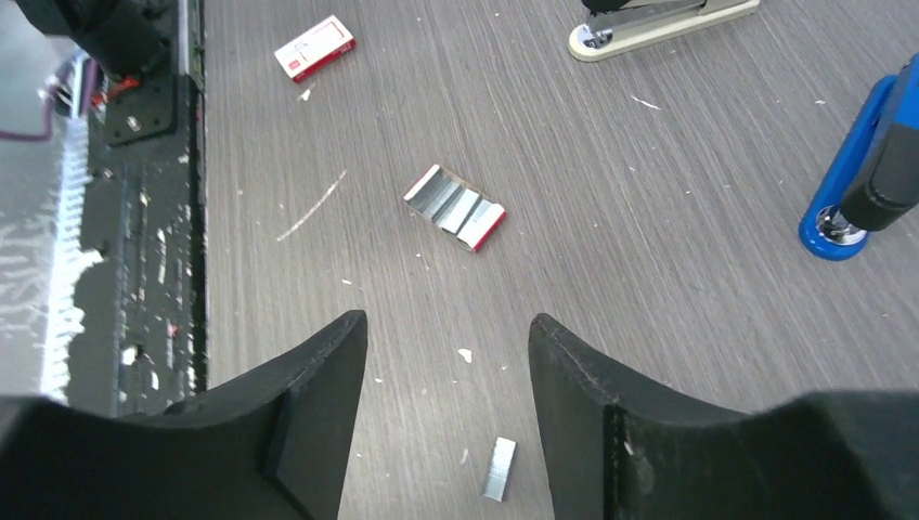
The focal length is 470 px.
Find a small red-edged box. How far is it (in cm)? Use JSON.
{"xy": [316, 48], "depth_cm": 42.7}
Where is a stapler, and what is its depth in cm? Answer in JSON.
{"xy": [630, 24], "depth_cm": 37.6}
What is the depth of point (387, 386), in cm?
32.2
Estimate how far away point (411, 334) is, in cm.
33.2
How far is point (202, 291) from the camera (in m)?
0.372
